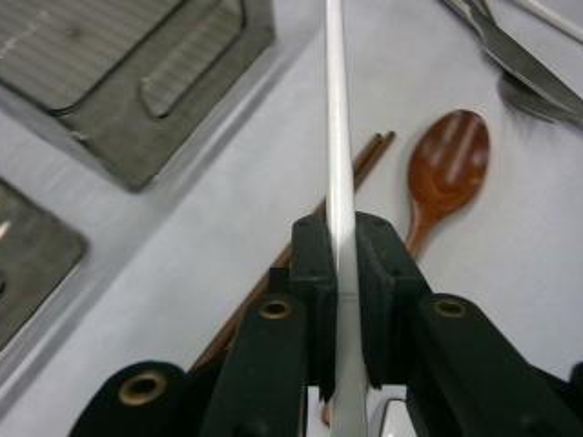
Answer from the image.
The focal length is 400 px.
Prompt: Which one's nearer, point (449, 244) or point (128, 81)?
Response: Between point (449, 244) and point (128, 81), the one more in the foreground is point (128, 81).

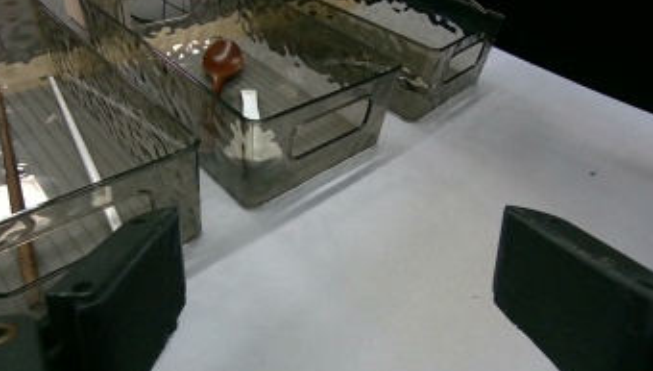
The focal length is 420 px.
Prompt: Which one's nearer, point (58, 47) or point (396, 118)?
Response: Between point (58, 47) and point (396, 118), the one more in the foreground is point (58, 47).

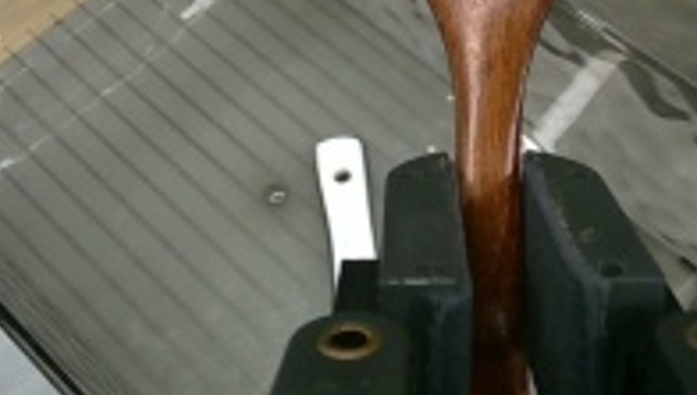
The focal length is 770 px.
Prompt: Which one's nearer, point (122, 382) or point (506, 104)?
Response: Between point (122, 382) and point (506, 104), the one more in the foreground is point (506, 104).

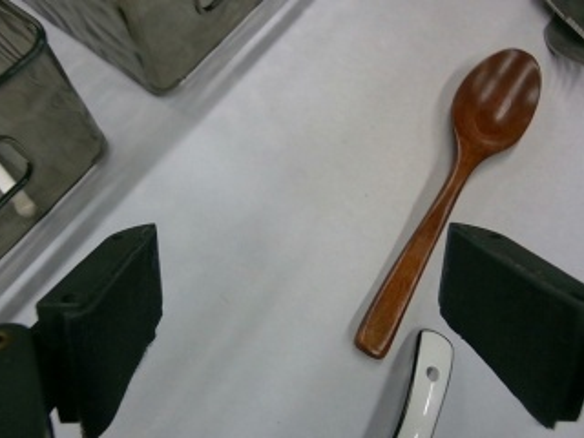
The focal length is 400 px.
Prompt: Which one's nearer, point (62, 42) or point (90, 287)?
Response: Between point (62, 42) and point (90, 287), the one more in the foreground is point (90, 287).

